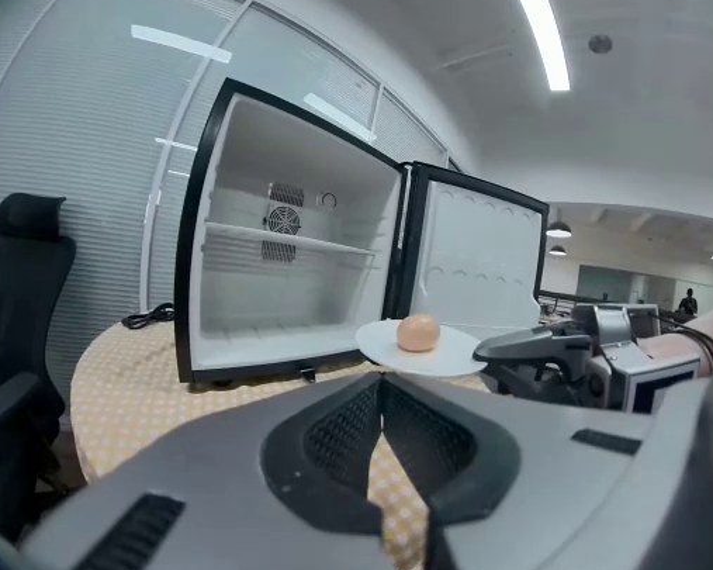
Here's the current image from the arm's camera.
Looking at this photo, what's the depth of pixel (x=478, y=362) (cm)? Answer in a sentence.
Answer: It's 18.6 cm away.
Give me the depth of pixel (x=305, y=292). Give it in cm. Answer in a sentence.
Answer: The camera is 58.8 cm from pixel (x=305, y=292).
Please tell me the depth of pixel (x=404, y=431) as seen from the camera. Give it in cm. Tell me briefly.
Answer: Approximately 9.0 cm.
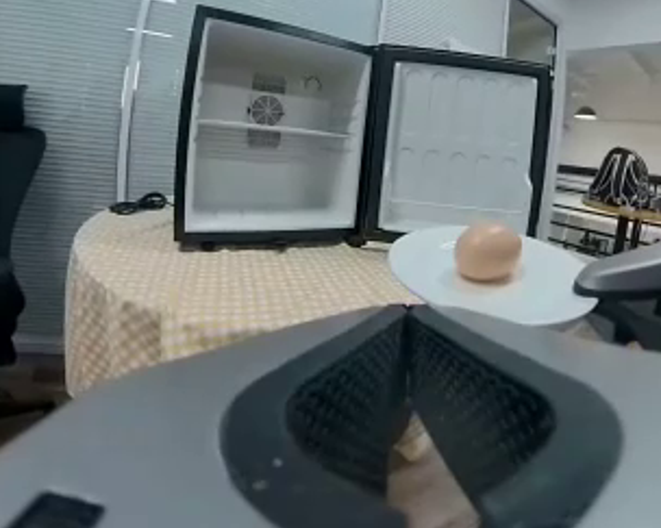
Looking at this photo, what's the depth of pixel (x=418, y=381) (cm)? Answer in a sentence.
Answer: It's 11.2 cm away.
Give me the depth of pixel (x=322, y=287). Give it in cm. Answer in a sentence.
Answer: The camera is 58.7 cm from pixel (x=322, y=287).
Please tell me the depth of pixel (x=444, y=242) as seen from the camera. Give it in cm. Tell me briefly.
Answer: Approximately 26.2 cm.
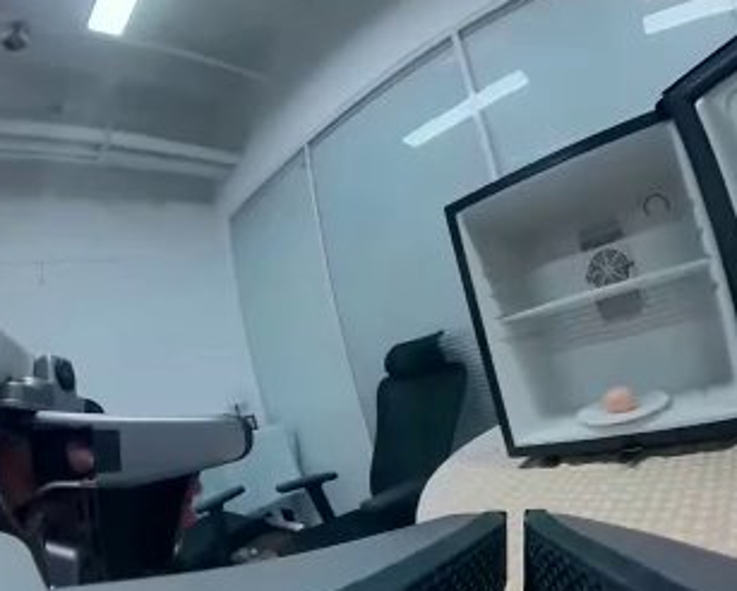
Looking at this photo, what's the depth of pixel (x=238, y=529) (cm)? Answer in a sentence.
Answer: It's 139.3 cm away.
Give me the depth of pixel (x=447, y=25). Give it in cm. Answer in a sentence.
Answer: The camera is 153.9 cm from pixel (x=447, y=25).
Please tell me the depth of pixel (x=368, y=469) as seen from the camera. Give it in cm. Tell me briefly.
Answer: Approximately 193.1 cm.
